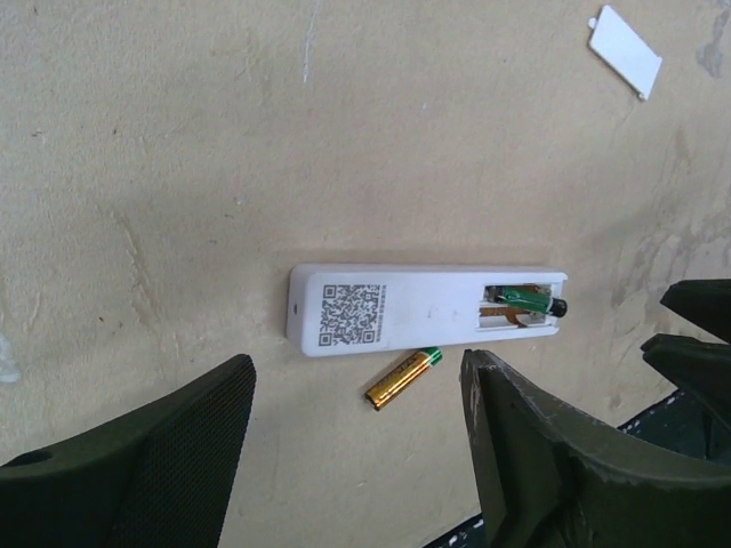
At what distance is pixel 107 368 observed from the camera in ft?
0.599

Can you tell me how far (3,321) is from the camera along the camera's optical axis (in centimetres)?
16.5

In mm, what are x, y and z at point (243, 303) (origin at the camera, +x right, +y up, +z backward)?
(-49, -12, -201)

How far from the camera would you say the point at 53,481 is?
5.8 centimetres

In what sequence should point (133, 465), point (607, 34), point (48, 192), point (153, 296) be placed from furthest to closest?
point (607, 34)
point (153, 296)
point (48, 192)
point (133, 465)

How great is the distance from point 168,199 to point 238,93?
0.047 meters

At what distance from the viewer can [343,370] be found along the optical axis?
22.9cm

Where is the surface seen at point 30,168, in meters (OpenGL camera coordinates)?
(-0.106, 0.034, -0.160)

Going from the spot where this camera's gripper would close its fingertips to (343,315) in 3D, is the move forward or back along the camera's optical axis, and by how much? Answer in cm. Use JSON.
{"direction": "forward", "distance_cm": 5.1}

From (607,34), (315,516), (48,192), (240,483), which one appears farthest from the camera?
(607,34)

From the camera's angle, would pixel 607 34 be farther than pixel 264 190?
Yes

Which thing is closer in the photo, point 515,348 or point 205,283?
point 205,283

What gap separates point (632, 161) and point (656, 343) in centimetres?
15.5

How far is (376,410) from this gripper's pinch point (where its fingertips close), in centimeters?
9.4

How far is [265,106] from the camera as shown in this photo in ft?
0.620

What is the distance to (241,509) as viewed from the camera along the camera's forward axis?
0.722ft

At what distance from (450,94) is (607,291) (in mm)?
173

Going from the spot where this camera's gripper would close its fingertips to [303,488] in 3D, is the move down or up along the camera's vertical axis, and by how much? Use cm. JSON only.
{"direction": "down", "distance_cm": 7.6}

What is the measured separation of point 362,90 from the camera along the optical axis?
0.206 meters

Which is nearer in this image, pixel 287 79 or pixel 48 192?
pixel 48 192

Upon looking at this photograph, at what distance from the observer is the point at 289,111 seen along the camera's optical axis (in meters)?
0.193

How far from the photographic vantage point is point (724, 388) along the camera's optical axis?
6.83 inches

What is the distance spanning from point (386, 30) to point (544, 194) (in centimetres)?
12.3

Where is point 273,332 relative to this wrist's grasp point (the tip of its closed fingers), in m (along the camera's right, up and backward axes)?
(-0.038, 0.001, -0.062)

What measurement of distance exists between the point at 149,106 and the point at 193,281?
64mm

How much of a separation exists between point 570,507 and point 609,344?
28.8 centimetres

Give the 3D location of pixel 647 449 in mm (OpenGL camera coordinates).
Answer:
(45, -28, -75)
